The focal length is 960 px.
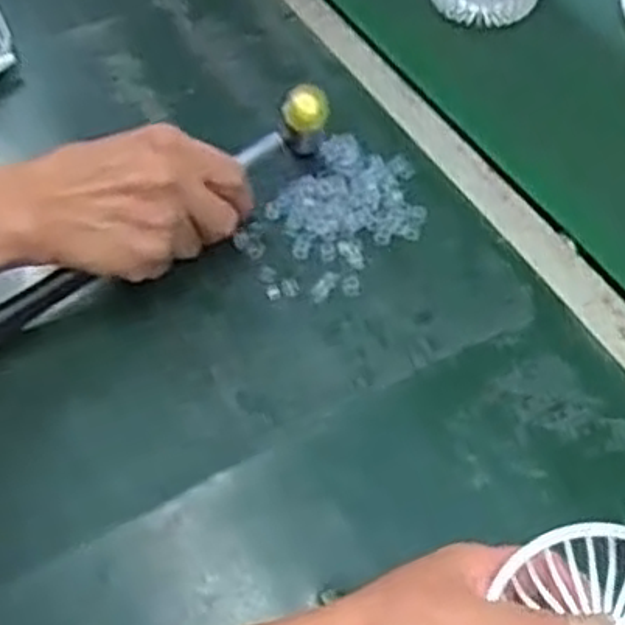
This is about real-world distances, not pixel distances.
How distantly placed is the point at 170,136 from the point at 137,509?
0.196 m

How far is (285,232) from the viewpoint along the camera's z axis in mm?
598

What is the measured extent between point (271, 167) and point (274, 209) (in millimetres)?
26

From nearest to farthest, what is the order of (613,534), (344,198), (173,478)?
(613,534), (173,478), (344,198)

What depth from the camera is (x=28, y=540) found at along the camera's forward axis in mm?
486

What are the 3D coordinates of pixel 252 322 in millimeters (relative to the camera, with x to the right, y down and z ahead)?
(-33, 7, 559)

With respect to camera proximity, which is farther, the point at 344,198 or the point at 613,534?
the point at 344,198

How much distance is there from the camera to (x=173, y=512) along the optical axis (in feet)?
1.626

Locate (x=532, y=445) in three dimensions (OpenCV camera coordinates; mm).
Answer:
(116, 71, 498)

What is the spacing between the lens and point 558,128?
0.834 m

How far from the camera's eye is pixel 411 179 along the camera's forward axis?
2.034ft

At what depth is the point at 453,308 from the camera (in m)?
0.556

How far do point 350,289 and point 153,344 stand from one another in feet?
0.384

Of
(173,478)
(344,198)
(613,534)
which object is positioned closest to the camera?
(613,534)

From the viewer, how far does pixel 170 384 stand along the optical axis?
0.531 meters

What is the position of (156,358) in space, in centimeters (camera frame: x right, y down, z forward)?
(-8.6, 2.6, 54.4)

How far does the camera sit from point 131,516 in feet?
1.632

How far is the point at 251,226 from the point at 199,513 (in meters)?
0.189

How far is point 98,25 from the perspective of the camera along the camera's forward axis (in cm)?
73.9

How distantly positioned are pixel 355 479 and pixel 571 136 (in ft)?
1.510

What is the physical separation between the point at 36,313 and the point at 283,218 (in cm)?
15.5
